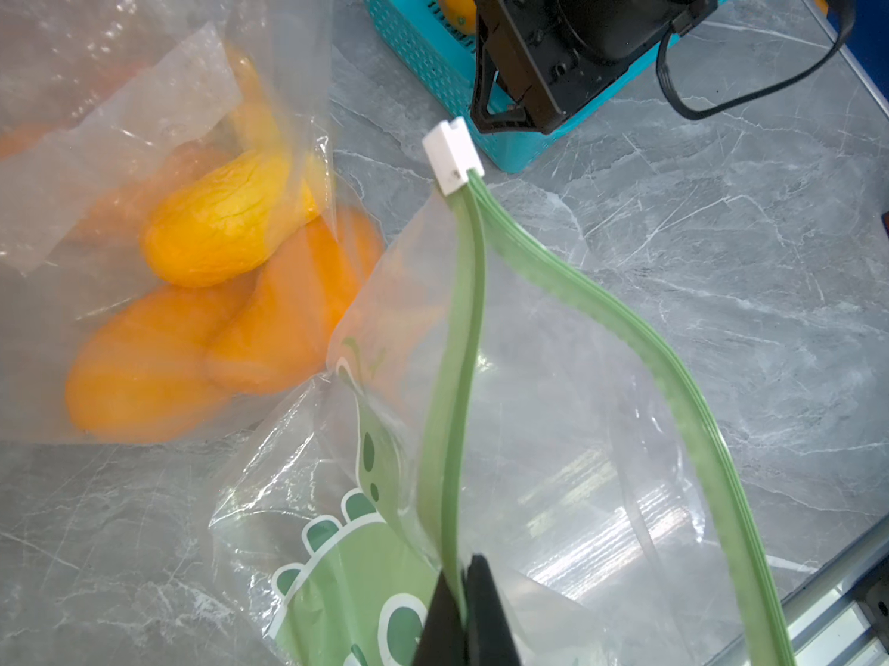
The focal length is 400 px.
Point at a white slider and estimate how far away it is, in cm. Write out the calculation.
Location: (452, 155)
Opposite edges: (439, 122), (464, 184)
Size in pixels = √((464 - 439)² + (184 - 122)²) = 67 px
Physical size ≈ 1.8 cm
Depth = focal length × physical size / size in pixels = 400 × 1.8 / 67 = 10.7 cm
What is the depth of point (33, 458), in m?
0.29
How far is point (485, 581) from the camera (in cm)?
8.4
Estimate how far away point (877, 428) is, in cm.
36.2
